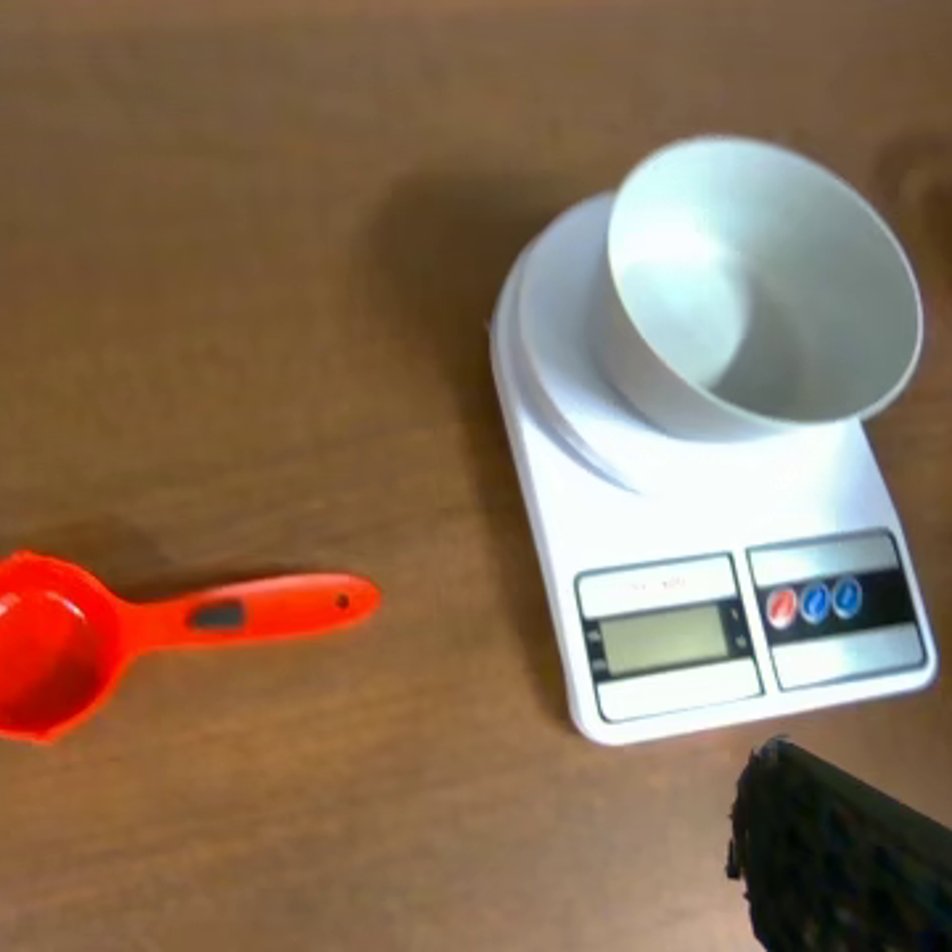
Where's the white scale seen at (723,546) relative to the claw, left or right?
Right!
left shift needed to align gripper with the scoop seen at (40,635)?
Yes
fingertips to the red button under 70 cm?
Yes
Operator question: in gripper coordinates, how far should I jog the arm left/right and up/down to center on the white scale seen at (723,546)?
Right 14.5 cm; down 9.8 cm
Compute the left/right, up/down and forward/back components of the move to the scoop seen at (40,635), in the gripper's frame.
Left 10.8 cm; down 10.9 cm; forward 17.3 cm
